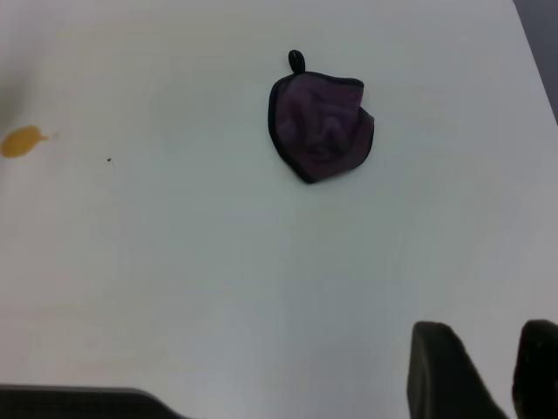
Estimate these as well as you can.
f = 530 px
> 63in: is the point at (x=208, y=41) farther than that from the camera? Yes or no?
no
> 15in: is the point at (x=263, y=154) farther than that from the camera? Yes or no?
yes
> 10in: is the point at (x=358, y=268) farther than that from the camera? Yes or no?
yes
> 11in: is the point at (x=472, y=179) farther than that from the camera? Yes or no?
yes
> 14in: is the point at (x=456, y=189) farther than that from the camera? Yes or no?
yes
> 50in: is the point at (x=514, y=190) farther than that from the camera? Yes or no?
no
